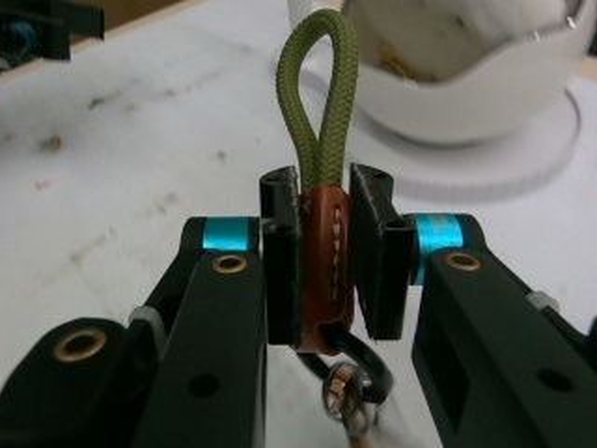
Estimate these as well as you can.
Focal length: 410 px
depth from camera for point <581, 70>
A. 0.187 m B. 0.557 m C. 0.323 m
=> C.
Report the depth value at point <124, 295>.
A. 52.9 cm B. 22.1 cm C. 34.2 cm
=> B.
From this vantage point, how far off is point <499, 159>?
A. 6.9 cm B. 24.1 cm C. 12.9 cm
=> B.
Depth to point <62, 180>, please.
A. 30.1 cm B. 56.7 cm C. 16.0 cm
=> A.
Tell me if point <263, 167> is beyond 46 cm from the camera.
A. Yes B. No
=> B.
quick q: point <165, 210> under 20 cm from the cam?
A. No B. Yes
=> A.
